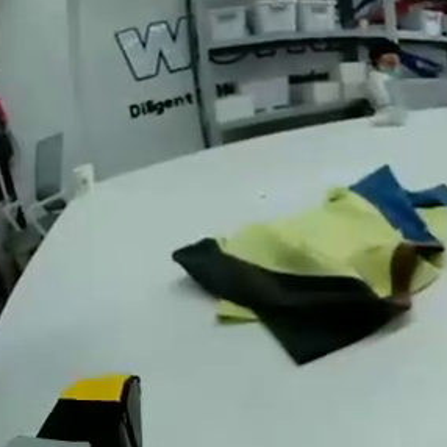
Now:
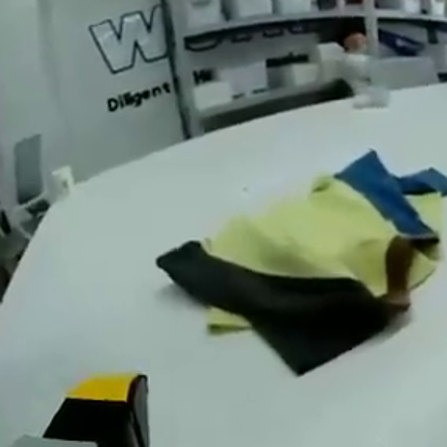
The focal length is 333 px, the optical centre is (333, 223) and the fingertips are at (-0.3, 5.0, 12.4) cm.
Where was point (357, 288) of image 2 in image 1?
[363, 289]
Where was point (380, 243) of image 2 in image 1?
[386, 248]
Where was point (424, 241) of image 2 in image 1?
[428, 249]
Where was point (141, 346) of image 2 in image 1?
[149, 334]
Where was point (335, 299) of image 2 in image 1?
[342, 298]
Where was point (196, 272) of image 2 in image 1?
[210, 267]
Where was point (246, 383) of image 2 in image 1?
[250, 371]
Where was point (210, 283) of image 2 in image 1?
[223, 278]
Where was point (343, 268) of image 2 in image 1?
[350, 269]
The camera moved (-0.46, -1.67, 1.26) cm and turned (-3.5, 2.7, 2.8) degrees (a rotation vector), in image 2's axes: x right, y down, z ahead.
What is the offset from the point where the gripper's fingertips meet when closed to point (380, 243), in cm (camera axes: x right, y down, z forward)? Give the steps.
Match in image 1: (386, 248)
Lens distortion: small
Corrected for the turn = (386, 248) rotated by (3.5, -2.7, -2.8) degrees = (371, 225)
Disparity in y = 225 − 243 = -18 px
Pixels from centre = 225 − 223 = 2 px
Depth = (focal length × move down − pixels from centre × move ahead) / disparity = (333 × (-1.67) − 2 × 1.26) / (-18) = (-556.11 − 2.52) / (-18) = -558.63 / (-18) = 31.0 cm
Right of the camera = (x − centre x) × depth / focal length = (380 − 333) × 31.0 / 333 = 4.4 cm
Down from the camera = (y − centre y) × depth / focal length = (243 − 223) × 31.0 / 333 = 1.9 cm
Offset = (right, down, depth) − fingertips = (4.4, 1.9, 31.0) − (-0.3, 5.0, 12.4) = (4.7, -3.1, 18.6) cm
If I closed now, would that point be between the fingertips? no
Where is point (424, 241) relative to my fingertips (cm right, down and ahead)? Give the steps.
Match in image 1: (428, 249)
Lens distortion: small
Corrected for the turn = (428, 249) rotated by (3.5, -2.7, -2.8) degrees = (412, 224)
Disparity in y = 224 − 241 = -17 px
Pixels from centre = 224 − 223 = 1 px
Depth = (focal length × move down − pixels from centre × move ahead) / disparity = (333 × (-1.67) − 1 × 1.26) / (-17) = (-556.11 − 1.26) / (-17) = -557.37 / (-17) = 32.8 cm
Right of the camera ≈ 9.2 cm
Down from the camera ≈ 1.8 cm
Offset = (right, down, depth) − fingertips = (9.2, 1.8, 32.8) − (-0.3, 5.0, 12.4) = (9.5, -3.2, 20.4) cm
If I closed now, would that point be between the fingertips? no
